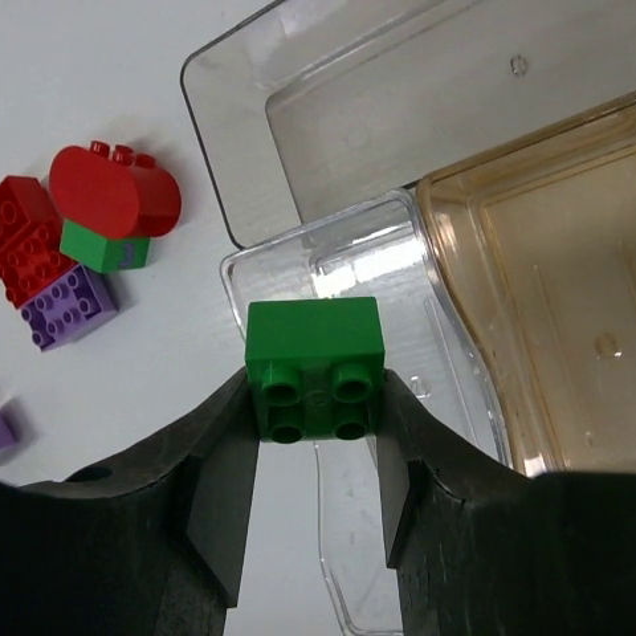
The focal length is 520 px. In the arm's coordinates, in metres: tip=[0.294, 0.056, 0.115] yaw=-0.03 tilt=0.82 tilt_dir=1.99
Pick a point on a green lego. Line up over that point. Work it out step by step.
Green lego: pixel (314, 351)
Going straight down, the gripper lands at: (318, 381)
Error right in the picture ≈ 0.007 m
Error up in the picture ≈ 0.012 m
Picture right, in the arm's axes = (cos(yaw), sin(yaw)) = (cos(-0.03), sin(-0.03)) = (1.000, -0.030)
Picture up, in the arm's axes = (-sin(yaw), cos(yaw)) = (0.030, 1.000)
Move = error right · picture right + error up · picture up = 0.007 · (1.000, -0.030) + 0.012 · (0.030, 1.000) = (0.007, 0.012) m
Goal = tip + move = (0.294, 0.056) + (0.007, 0.012) = (0.301, 0.068) m
Length of the move = √(0.007² + 0.012²) = 0.014 m
Already lined up (within 0.02 m)? 0.014 < 0.02, so yes
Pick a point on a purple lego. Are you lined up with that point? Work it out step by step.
Purple lego: pixel (76, 304)
Going straight down, the gripper lands at: (318, 381)
Error right in the picture ≈ -0.196 m
Error up in the picture ≈ 0.002 m
Picture right, in the arm's axes = (cos(yaw), sin(yaw)) = (cos(-0.03), sin(-0.03)) = (1.000, -0.030)
Picture up, in the arm's axes = (-sin(yaw), cos(yaw)) = (0.030, 1.000)
Move = error right · picture right + error up · picture up = -0.196 · (1.000, -0.030) + 0.002 · (0.030, 1.000) = (-0.196, 0.008) m
Goal = tip + move = (0.294, 0.056) + (-0.196, 0.008) = (0.098, 0.064) m
Length of the move = √((-0.196)² + 0.008²) = 0.196 m
Lined up (within 0.02 m)? 0.196 ≥ 0.02, so no
